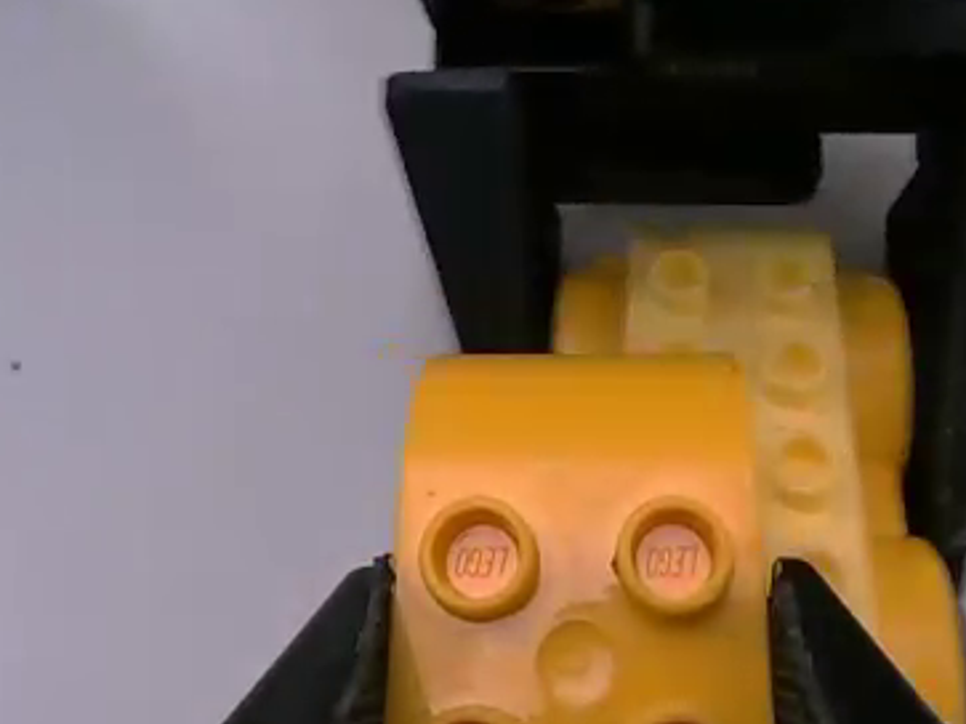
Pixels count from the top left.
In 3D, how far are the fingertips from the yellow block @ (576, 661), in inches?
0.3 in
